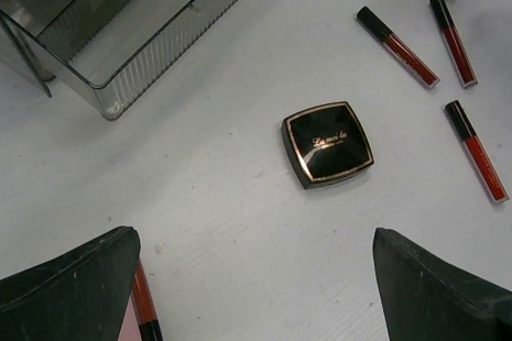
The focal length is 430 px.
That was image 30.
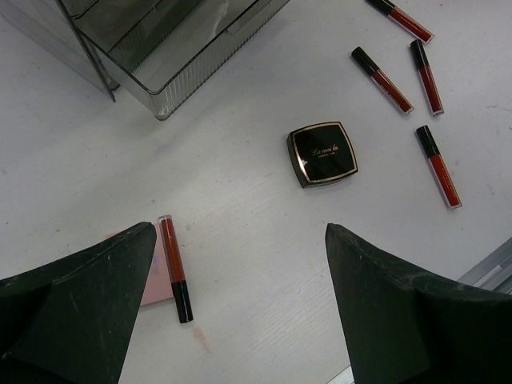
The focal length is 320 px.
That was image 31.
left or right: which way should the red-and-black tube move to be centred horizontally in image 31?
right
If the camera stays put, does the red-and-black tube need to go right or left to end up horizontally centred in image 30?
left
